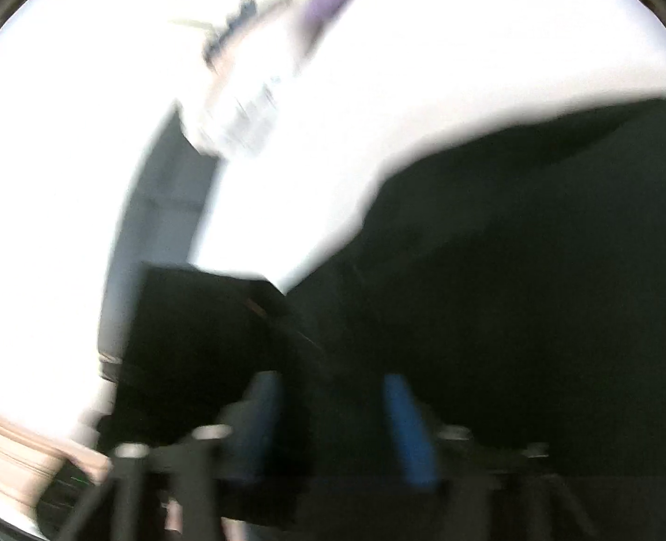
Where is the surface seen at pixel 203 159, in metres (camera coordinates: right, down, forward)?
(-0.759, -0.680, 1.506)

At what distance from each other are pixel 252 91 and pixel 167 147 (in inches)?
40.27

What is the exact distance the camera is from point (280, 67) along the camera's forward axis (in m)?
0.714

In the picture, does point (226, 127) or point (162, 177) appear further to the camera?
point (162, 177)

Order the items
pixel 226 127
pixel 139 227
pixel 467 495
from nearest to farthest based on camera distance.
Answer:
pixel 467 495
pixel 226 127
pixel 139 227

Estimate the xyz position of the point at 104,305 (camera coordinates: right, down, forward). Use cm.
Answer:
(-124.9, 15.0, 120.5)

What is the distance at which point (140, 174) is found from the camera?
137.3 cm

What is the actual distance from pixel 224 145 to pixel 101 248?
958mm

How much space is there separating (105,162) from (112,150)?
0.090 m

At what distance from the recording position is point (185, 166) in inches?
57.80

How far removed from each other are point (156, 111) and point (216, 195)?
2.747ft

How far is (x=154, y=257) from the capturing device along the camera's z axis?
1331 mm

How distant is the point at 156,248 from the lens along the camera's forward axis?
4.406 feet

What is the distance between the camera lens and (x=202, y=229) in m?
1.432

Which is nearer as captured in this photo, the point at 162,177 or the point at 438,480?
the point at 438,480

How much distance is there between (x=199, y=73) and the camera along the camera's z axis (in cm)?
73.9

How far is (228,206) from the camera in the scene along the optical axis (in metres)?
1.197

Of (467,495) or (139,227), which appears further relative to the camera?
(139,227)

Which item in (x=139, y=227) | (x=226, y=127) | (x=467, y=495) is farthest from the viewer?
(x=139, y=227)

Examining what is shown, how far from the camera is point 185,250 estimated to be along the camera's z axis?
54.67 inches

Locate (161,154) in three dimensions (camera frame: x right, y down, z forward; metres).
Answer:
(-1.038, -0.743, 1.437)

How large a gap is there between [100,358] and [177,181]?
1.090 meters

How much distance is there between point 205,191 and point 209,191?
0.091 ft
